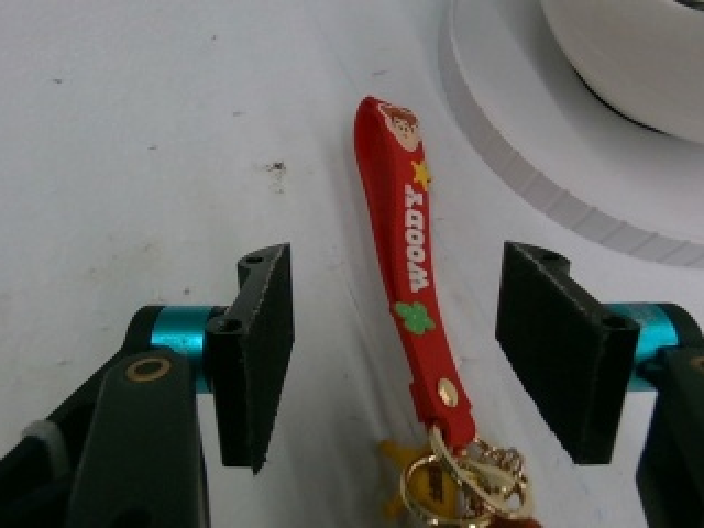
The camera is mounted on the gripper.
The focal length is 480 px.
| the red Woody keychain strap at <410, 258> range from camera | 13.8 centimetres |
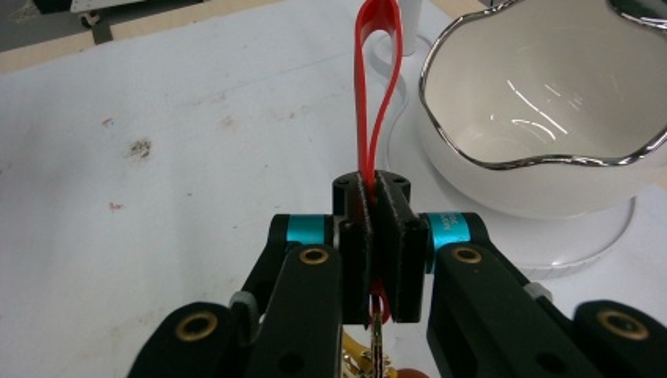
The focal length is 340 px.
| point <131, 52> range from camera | 36.1 centimetres |
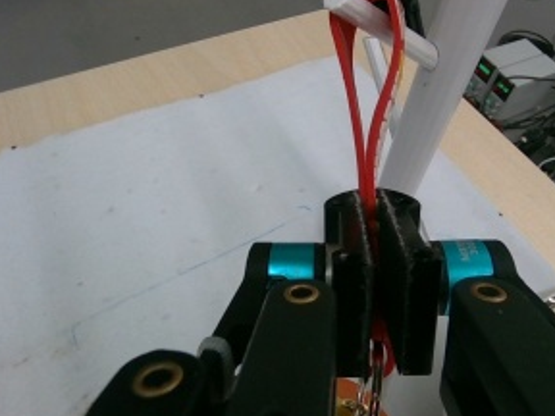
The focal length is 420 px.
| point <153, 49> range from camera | 139.8 centimetres |
